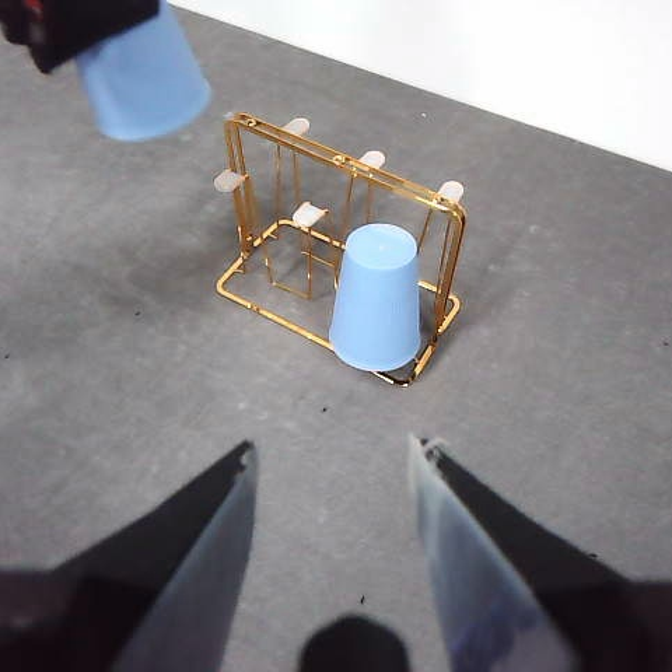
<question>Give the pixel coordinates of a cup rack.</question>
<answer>(308,224)</answer>
